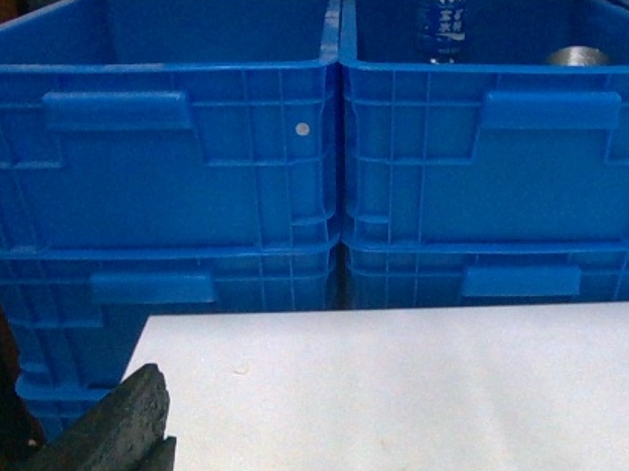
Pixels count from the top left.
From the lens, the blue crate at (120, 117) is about 44.0cm away.
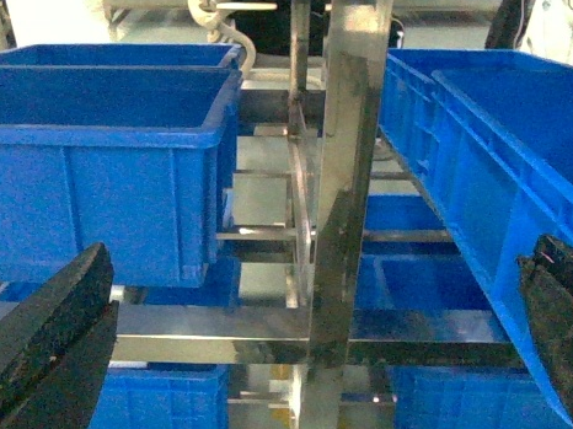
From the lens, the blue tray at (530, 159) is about 40.8cm away.
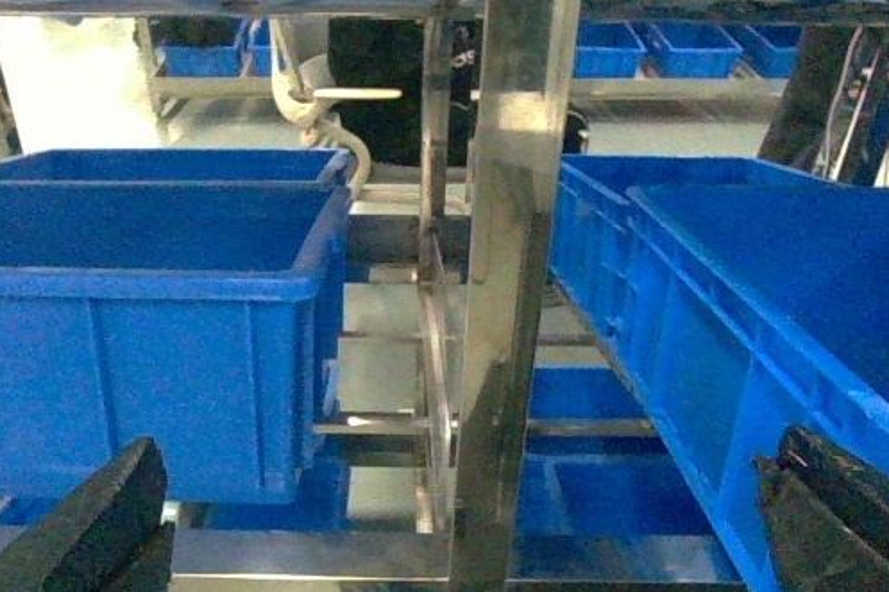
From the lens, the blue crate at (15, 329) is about 46.3cm away.
